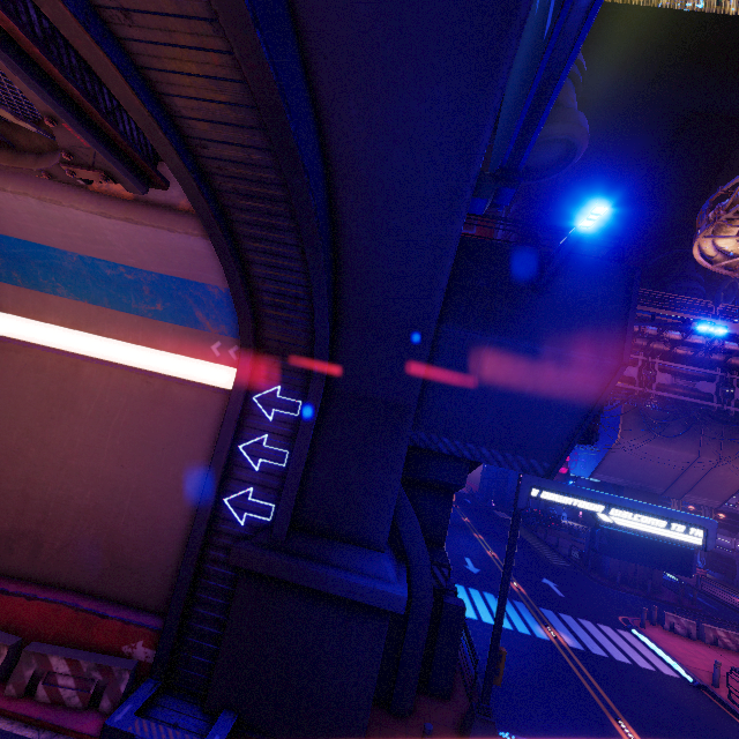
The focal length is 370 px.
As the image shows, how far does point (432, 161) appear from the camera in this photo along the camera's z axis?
5.81m

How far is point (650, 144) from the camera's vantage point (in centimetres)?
6694

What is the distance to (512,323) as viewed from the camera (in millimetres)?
9992

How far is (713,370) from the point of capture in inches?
997

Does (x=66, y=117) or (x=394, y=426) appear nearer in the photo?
(x=66, y=117)

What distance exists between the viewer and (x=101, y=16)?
4215 mm

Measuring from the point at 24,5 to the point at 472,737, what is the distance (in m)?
16.3

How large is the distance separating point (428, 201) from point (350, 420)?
590 cm

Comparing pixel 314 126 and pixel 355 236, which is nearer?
pixel 314 126

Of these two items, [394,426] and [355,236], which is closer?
[355,236]

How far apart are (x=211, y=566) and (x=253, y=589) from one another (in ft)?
4.58

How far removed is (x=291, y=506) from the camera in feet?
31.7

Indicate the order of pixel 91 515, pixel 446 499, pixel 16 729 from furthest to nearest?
pixel 446 499
pixel 91 515
pixel 16 729

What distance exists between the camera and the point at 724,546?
3938 centimetres

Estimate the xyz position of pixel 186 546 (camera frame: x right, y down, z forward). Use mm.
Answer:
(-4802, 4651, 9695)

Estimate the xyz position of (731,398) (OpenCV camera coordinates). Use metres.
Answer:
(24.65, 2.00, 25.16)

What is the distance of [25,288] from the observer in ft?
34.9

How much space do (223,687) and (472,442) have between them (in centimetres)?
937

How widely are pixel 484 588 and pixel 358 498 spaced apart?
16.8 m

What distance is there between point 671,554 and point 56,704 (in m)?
15.6

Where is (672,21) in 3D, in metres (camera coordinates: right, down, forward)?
(46.27, -53.15, 56.41)

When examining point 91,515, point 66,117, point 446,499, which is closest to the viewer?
point 66,117

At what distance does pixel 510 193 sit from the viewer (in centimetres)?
686
